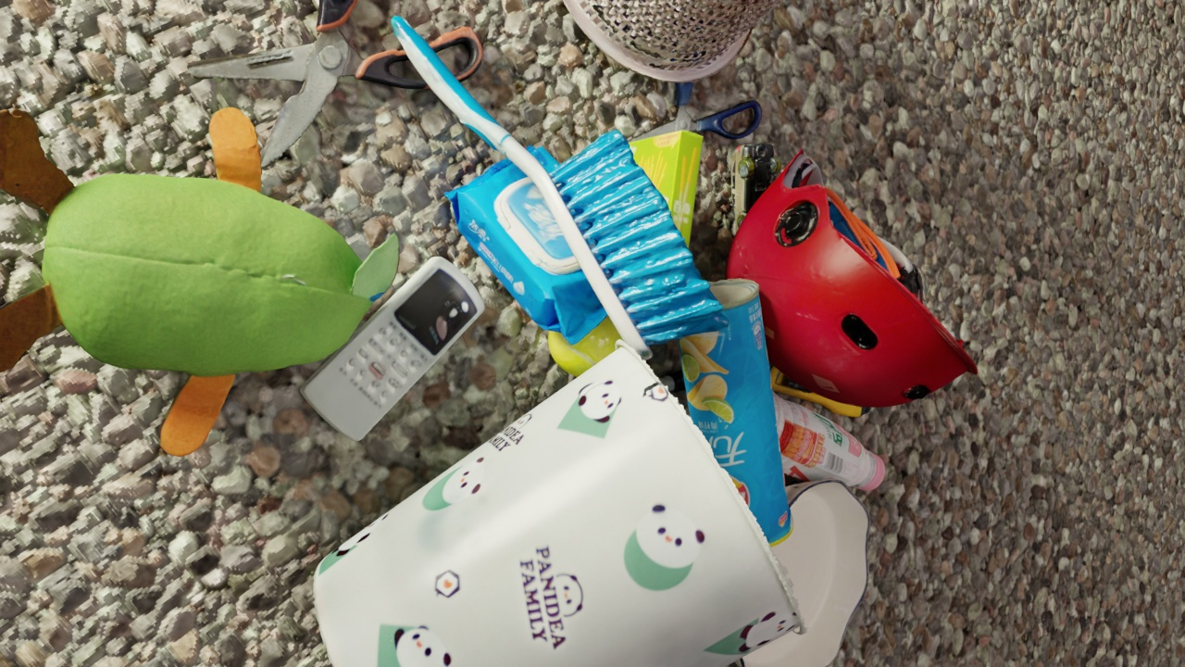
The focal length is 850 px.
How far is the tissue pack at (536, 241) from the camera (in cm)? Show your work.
Edge pixels: (479, 175), (578, 343)
Physical size parallel to the image plane: about 15.1 cm
Apparent size = sqrt((578 - 479)^2 + (343 - 175)^2) = 195 px
Depth = focal length * physical size / apparent size = 850 * 15.1 / 195 = 65.8 cm
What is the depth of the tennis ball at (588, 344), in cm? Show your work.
Edge pixels: (550, 354), (620, 337)
Physical size parallel to the image plane: about 5.9 cm
Apparent size = sqrt((620 - 550)^2 + (354 - 337)^2) = 72 px
Depth = focal length * physical size / apparent size = 850 * 5.9 / 72 = 69.7 cm
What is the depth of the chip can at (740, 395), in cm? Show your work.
Edge pixels: (734, 279), (771, 544)
Physical size parallel to the image plane: about 21.4 cm
Apparent size = sqrt((771 - 734)^2 + (544 - 279)^2) = 268 px
Depth = focal length * physical size / apparent size = 850 * 21.4 / 268 = 67.9 cm
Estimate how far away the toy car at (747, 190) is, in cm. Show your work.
Edge pixels: (734, 148), (737, 231)
Physical size parallel to the image plane: about 7.8 cm
Apparent size = sqrt((737 - 734)^2 + (231 - 148)^2) = 83 px
Depth = focal length * physical size / apparent size = 850 * 7.8 / 83 = 79.9 cm
